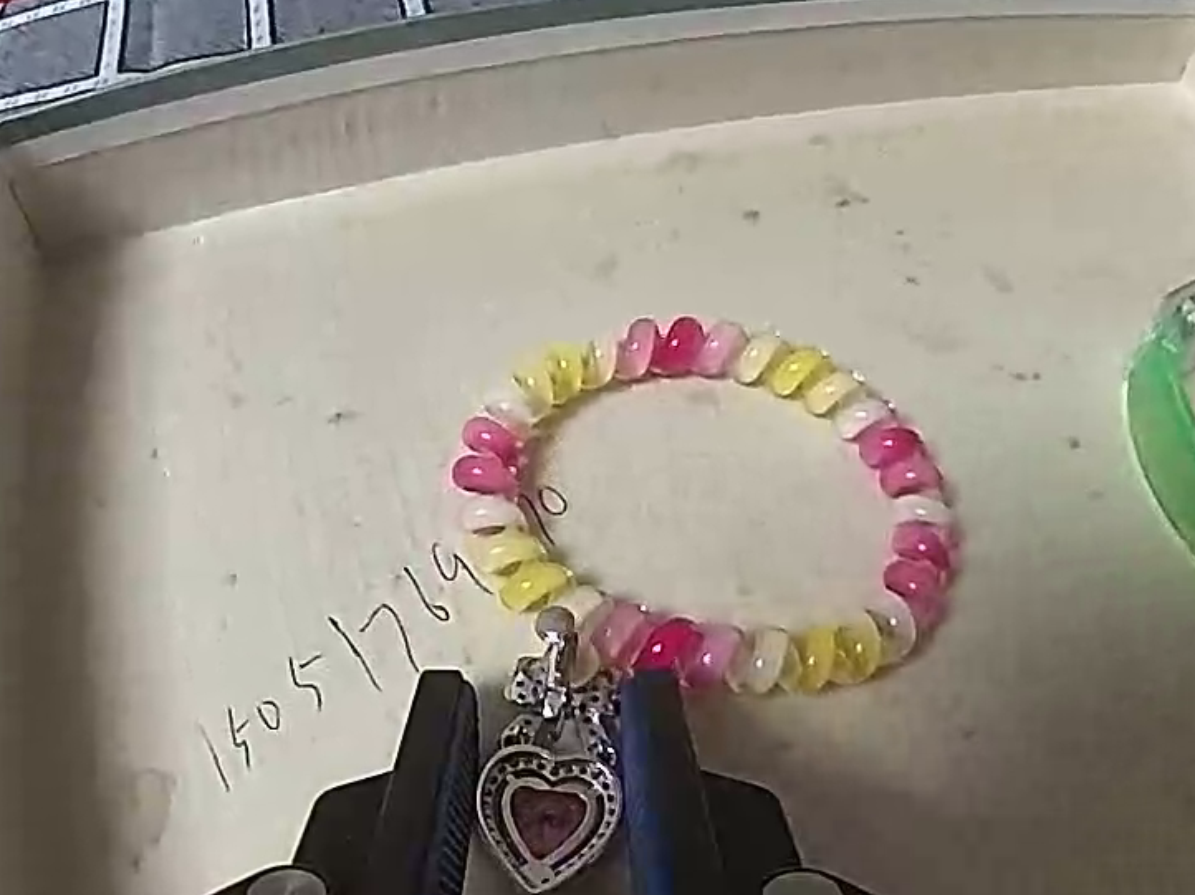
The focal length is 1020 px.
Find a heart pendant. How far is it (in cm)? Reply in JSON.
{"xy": [545, 813], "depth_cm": 12.3}
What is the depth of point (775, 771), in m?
0.127
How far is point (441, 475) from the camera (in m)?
0.154
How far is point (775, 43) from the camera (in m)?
0.192
